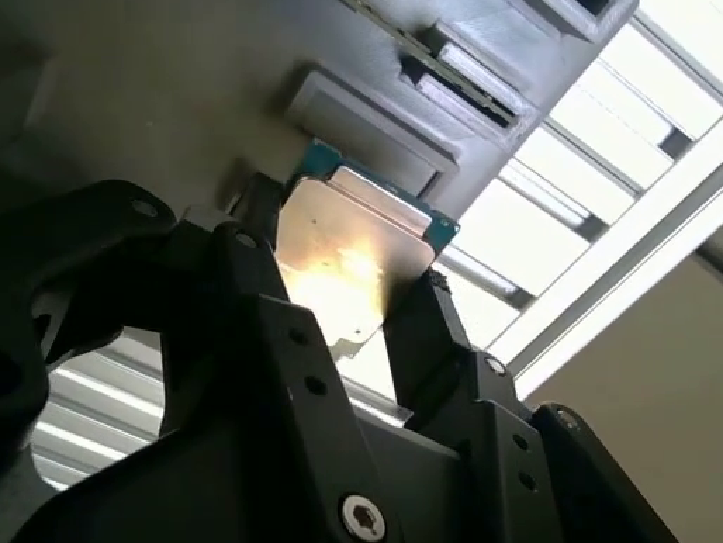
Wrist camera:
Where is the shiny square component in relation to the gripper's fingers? Between the two black fingers
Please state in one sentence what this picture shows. A black robotic gripper is holding a square metal-topped computer chip with a green edge near a grey surface with raised and recessed shapes.
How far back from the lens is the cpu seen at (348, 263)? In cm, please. 14.6
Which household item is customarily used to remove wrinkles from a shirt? A clothes iron
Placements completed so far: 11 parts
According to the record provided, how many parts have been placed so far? A total of 11 parts have been placed so far.
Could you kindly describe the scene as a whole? A black two-fingered gripper grips a square, silver-topped chip whose metal face reflects a bright, warm light. Behind it is a grey surface with raised and recessed rectangular shapes. Bright white slatted areas and a plain beige area fill other parts of the view.
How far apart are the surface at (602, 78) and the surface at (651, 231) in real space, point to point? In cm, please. 6.8
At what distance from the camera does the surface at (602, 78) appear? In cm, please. 19.0
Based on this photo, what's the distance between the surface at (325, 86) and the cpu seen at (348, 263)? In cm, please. 5.8
